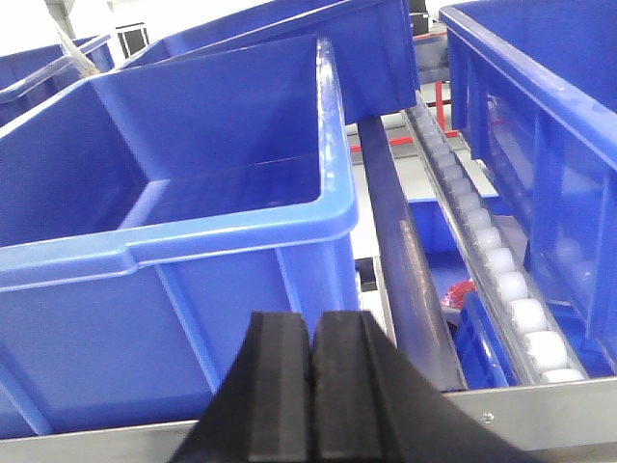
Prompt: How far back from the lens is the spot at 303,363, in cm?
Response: The depth is 9.3 cm.

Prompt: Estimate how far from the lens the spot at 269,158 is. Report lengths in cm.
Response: Somewhere near 70.9 cm.

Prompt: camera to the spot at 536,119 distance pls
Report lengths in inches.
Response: Depth: 13.8 in.

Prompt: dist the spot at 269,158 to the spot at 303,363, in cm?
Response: Roughly 62.9 cm in a straight line.

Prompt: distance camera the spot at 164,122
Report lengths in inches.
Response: I'd say 27.1 in.

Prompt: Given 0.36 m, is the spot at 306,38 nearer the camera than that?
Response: No

